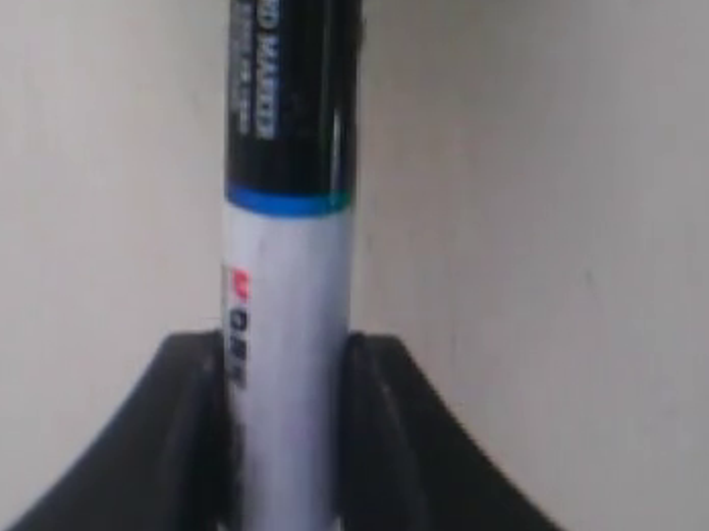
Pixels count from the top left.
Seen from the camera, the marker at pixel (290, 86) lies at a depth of 97 mm.
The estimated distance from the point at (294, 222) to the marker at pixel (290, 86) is 14 mm.
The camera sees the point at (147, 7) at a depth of 156 mm.
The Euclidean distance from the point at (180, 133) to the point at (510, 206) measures 56 mm.
